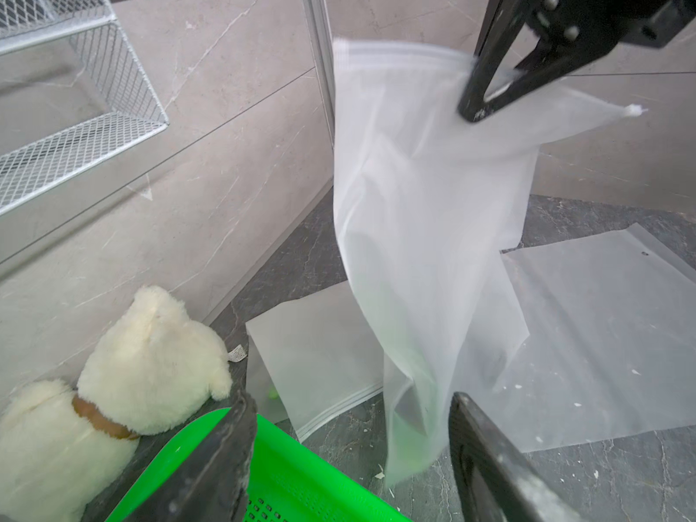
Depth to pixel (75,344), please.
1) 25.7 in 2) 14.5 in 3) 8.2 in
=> 2
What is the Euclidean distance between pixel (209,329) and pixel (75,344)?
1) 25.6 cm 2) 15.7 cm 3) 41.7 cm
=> 2
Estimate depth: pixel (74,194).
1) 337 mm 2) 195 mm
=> 1
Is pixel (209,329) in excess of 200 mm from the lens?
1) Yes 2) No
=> 1
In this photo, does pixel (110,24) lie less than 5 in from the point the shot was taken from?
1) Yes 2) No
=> 2
